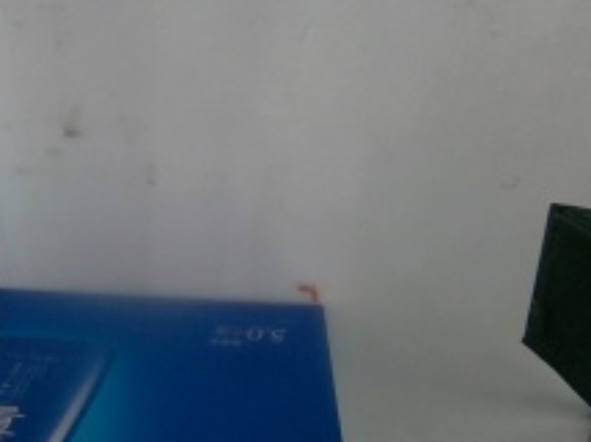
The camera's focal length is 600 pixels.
Question: How far would I have to move to get from the box seen at (166, 418) to point (23, 341) in a straight line?
Options: 80 millimeters | 54 millimeters
Answer: 80 millimeters

Question: Which is nearest the camera out of point (23, 341) and point (410, 270)?
Options: point (23, 341) | point (410, 270)
Answer: point (23, 341)

Question: ok so point (97, 75) and the box seen at (166, 418), which one is further away from the camera in this shot
Options: point (97, 75) | the box seen at (166, 418)
Answer: point (97, 75)

Question: what is the distance from camera to point (372, 133) minus the distance to point (210, 399)
Options: 18 millimeters | 83 millimeters | 38 millimeters
Answer: 38 millimeters

Question: what depth is point (224, 355) at
Options: 429 millimeters | 255 millimeters
Answer: 255 millimeters

Question: I need the actual distance from point (97, 75) to point (311, 415), not the on-screen one.
Options: 317 millimeters | 165 millimeters
Answer: 165 millimeters

Question: depth from camera for point (311, 415)
Options: 227 millimeters | 468 millimeters
Answer: 227 millimeters

